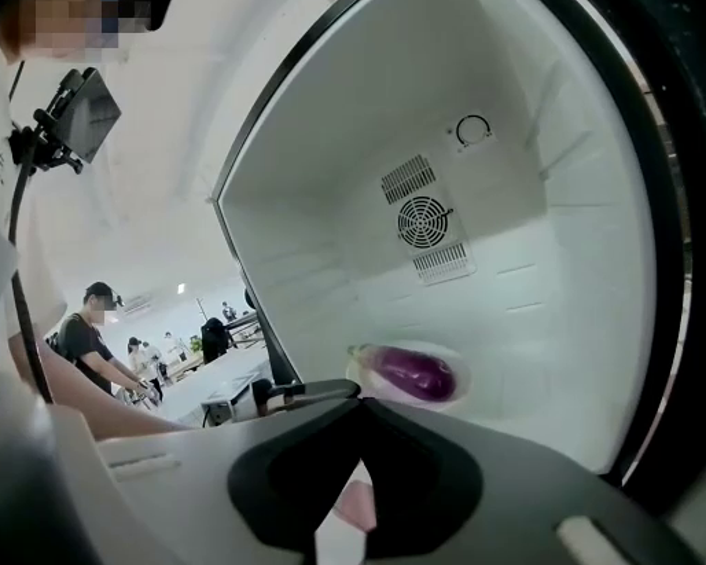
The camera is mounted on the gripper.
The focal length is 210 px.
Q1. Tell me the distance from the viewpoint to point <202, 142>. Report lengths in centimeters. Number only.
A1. 247.2

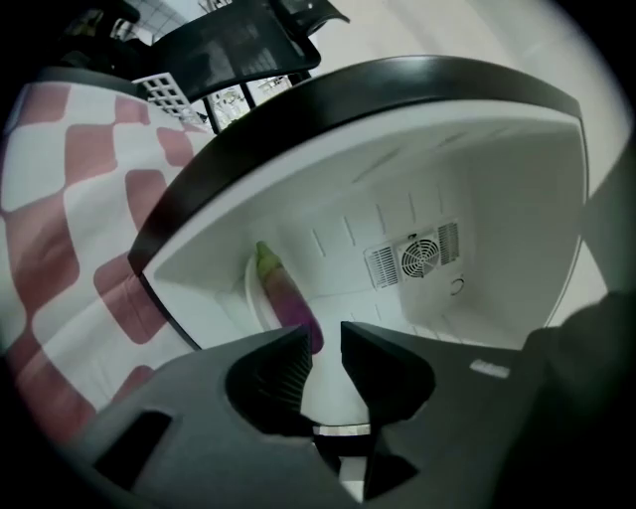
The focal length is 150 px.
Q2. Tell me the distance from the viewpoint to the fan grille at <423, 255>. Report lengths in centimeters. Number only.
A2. 26.3

